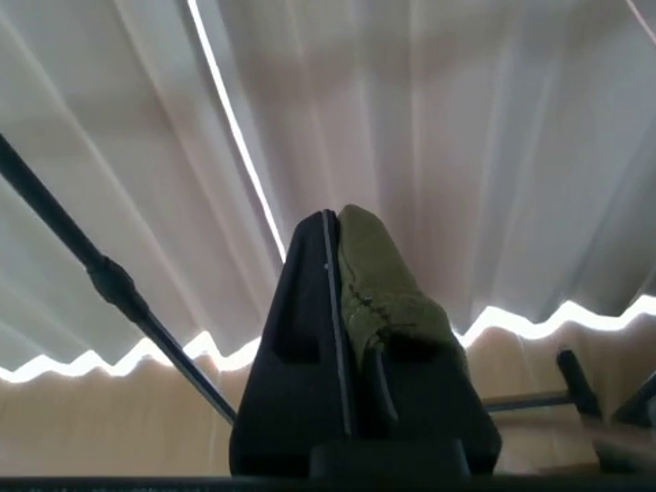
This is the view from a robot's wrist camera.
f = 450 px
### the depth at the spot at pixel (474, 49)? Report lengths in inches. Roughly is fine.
The spot at pixel (474, 49) sits about 23 in away.

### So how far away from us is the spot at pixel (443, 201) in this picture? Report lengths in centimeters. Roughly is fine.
Roughly 78 cm.

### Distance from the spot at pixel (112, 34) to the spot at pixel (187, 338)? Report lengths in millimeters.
About 793 mm apart.

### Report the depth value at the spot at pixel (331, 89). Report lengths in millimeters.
The spot at pixel (331, 89) sits about 609 mm away.

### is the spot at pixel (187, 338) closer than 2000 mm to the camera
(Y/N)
Y

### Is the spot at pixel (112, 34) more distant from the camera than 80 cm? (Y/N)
N

